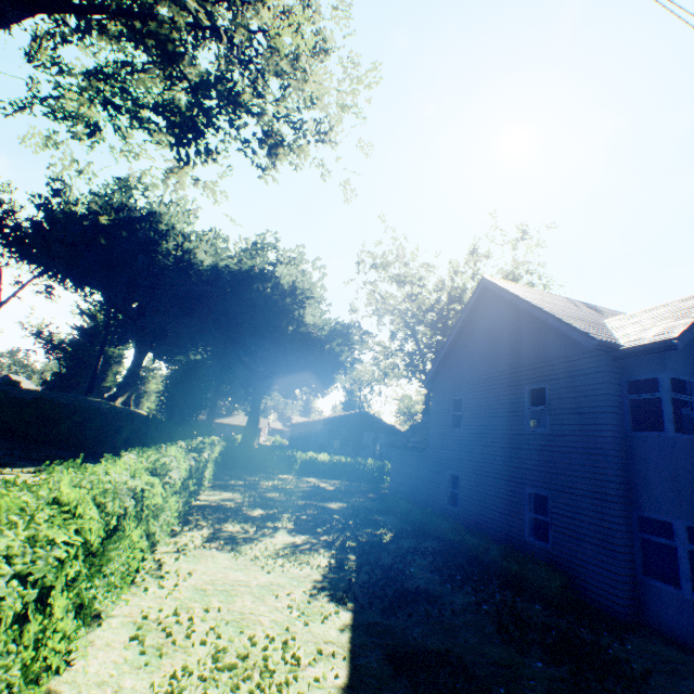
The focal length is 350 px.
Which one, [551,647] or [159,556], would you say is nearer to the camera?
[551,647]

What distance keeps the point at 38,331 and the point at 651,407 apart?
8594 cm

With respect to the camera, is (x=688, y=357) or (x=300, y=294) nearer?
(x=688, y=357)

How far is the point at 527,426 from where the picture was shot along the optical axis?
12.4 metres

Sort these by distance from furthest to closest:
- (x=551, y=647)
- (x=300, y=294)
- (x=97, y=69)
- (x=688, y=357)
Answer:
(x=300, y=294) → (x=97, y=69) → (x=688, y=357) → (x=551, y=647)

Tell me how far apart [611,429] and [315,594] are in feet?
28.7

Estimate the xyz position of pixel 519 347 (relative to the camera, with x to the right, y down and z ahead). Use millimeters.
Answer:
(6717, 21, 13477)

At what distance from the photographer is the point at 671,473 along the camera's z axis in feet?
27.6

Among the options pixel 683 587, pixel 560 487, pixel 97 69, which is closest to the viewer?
pixel 683 587

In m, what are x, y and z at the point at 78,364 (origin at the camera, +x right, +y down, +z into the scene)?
(-51.92, 3.46, 67.12)

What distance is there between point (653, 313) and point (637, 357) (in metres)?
2.28

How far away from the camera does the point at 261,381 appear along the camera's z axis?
4444cm

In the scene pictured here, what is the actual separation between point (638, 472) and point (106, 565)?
11839 mm

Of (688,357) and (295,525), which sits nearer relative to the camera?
(688,357)

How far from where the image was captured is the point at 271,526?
1255 cm

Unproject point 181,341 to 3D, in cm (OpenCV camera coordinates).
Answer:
(-2270, -82, 4762)

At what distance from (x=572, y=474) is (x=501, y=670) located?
20.8ft

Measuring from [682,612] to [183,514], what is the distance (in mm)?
12809

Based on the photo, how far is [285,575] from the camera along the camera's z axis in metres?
8.45

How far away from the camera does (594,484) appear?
9.61m

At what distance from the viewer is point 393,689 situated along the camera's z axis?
4.99 meters

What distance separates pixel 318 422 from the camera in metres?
36.2

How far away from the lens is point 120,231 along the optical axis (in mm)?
38875
